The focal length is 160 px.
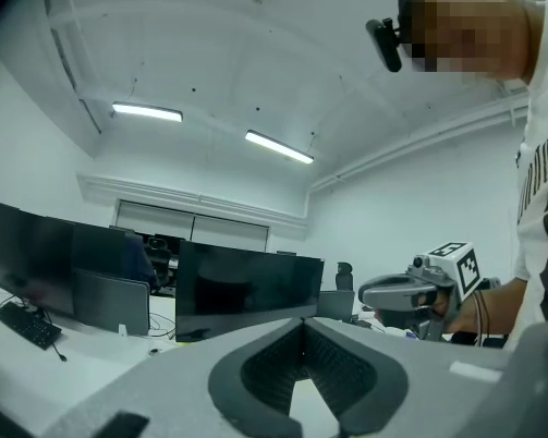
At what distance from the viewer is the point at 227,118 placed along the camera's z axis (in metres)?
2.827

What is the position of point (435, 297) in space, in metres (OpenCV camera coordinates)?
(0.212, 0.102, 0.140)

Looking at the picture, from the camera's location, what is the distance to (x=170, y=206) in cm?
343.8

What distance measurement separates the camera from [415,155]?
6.052 feet

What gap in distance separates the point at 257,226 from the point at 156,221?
7.782 ft

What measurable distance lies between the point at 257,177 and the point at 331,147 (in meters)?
1.764

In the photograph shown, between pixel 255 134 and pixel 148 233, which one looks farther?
pixel 148 233

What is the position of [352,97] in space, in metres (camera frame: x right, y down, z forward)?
(1.053, -1.800, 1.952)

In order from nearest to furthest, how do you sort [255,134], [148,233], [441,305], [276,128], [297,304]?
[441,305]
[297,304]
[255,134]
[276,128]
[148,233]

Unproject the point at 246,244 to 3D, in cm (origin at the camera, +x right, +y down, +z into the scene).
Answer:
(-67.8, 62.2, 403.9)

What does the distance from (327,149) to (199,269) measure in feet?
10.982

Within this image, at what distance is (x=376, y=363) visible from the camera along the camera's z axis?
0.129 feet

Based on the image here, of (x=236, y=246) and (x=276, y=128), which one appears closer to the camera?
(x=276, y=128)

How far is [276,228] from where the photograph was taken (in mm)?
4118

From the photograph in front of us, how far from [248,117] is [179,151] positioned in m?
1.718

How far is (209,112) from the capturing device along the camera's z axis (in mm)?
2715

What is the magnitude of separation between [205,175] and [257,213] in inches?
54.62

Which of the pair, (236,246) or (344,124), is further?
(236,246)

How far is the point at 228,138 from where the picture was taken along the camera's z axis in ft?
10.796

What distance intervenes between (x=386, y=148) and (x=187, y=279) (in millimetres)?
2768

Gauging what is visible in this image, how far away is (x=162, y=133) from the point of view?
3230 mm

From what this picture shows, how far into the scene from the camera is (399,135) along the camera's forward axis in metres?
2.218

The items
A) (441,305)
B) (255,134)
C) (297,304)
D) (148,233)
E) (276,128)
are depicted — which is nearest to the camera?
(441,305)
